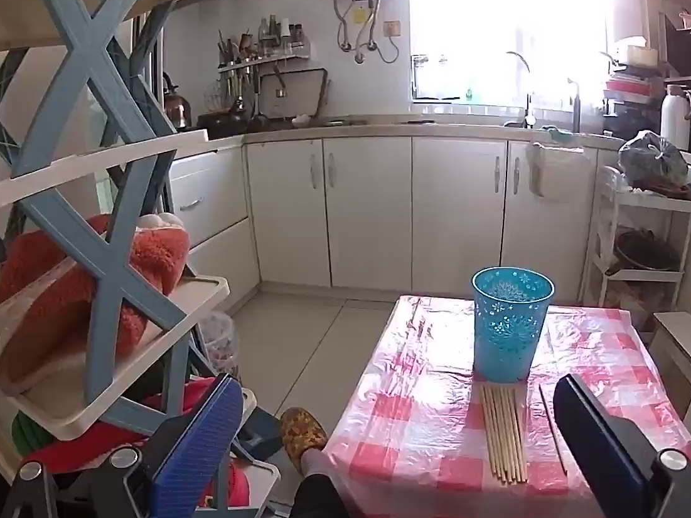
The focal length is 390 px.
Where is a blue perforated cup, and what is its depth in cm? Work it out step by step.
Location: (504, 346)
Edges: (474, 324), (542, 324)
Apparent size = 542 - 474 = 68 px
True size ≈ 10.6 cm
Distance = focal length × true size / apparent size = 390 × 10.6 / 68 = 60.8 cm
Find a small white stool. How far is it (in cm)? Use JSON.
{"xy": [682, 346], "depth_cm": 90.2}
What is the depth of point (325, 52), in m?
1.86
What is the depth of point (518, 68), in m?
1.78
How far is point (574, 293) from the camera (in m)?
1.57
